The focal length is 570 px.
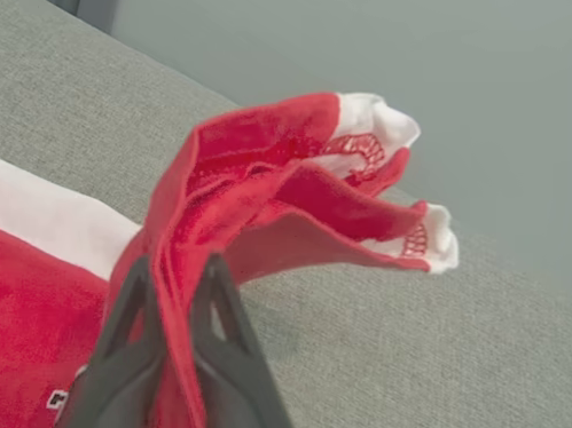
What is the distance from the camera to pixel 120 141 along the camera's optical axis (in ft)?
0.834

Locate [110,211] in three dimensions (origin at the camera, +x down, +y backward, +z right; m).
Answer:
(-0.001, -0.218, -0.069)

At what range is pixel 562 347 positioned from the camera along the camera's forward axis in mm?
314

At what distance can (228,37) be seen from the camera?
0.608 metres

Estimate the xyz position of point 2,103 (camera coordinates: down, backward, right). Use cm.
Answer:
(-5.0, -23.3, -12.5)

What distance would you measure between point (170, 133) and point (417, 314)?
5.66 inches

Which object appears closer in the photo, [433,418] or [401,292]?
[433,418]

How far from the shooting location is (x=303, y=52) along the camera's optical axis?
1.963ft

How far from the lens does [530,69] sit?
1.821 feet

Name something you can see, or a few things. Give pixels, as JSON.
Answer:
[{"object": "leg hems", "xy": [384, 183]}]

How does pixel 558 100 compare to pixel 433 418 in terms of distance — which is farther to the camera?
pixel 558 100

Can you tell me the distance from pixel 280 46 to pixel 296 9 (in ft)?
0.148

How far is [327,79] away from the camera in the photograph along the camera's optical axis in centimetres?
61.5

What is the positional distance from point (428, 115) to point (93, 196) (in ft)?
1.490

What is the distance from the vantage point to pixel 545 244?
2.269 ft

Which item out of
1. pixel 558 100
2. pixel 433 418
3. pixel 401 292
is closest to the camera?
pixel 433 418

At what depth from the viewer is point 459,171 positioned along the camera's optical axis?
2.147 ft

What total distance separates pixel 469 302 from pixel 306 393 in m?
0.115
